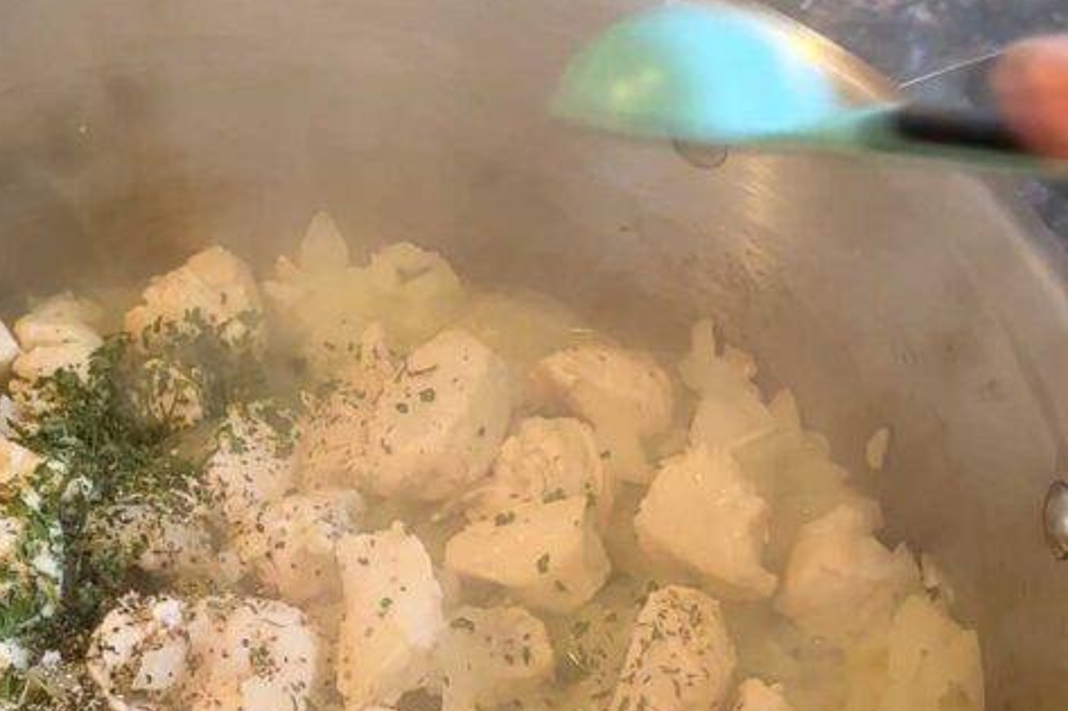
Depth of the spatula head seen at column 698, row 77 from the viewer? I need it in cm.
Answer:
49.0 cm
